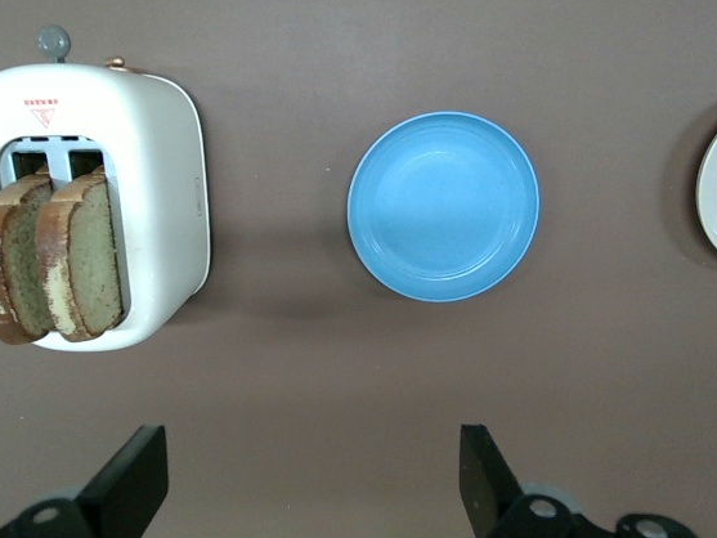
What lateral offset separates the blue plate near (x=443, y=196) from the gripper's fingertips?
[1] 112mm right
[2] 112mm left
[1] 112mm right
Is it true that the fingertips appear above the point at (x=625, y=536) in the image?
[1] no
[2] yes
[2] yes
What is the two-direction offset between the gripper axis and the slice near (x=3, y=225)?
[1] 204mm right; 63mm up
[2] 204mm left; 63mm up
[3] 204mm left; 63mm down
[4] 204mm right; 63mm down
[2] 204mm left; 63mm up
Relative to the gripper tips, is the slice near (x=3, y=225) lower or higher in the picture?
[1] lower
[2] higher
[2] higher
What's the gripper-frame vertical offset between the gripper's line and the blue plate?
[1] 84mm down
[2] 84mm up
[2] 84mm up
